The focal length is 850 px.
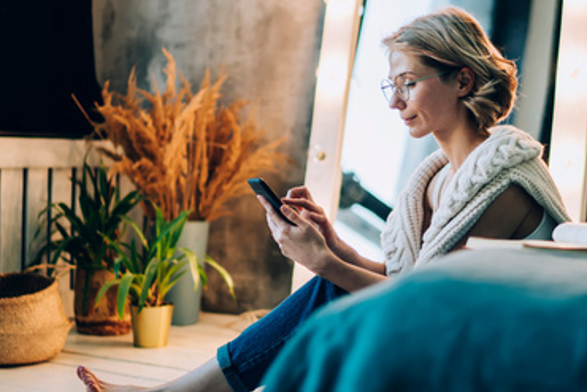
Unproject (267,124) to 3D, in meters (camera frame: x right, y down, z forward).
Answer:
(-0.11, -0.31, 3.68)

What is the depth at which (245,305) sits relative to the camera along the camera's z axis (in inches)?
147

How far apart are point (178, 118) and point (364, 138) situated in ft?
2.37

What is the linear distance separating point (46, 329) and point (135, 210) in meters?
1.06

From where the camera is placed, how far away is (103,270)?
3.40 meters

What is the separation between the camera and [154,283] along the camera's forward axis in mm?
3163

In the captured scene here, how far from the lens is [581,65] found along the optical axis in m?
2.78

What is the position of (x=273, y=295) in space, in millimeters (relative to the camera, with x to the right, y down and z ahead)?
(-82, 427, 3663)

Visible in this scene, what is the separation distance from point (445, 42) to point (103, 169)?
79.7 inches

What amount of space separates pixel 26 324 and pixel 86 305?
0.55 metres

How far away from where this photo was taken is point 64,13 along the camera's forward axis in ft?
12.4

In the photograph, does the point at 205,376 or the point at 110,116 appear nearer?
the point at 205,376

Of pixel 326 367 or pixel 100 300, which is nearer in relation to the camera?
pixel 326 367

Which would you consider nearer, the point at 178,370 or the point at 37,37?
the point at 178,370

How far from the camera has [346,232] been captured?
10.4 feet

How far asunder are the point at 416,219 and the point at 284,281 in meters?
1.74

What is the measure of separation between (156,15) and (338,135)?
1205 mm

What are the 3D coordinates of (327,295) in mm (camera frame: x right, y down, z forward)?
(74, 214, 1826)

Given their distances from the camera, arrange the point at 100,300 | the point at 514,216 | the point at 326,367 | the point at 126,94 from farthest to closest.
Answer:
the point at 126,94 > the point at 100,300 > the point at 514,216 > the point at 326,367

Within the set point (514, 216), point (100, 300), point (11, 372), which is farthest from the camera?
point (100, 300)

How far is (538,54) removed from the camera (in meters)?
2.83

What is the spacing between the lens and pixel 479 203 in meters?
1.64

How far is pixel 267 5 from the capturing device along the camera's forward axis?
3.67 m
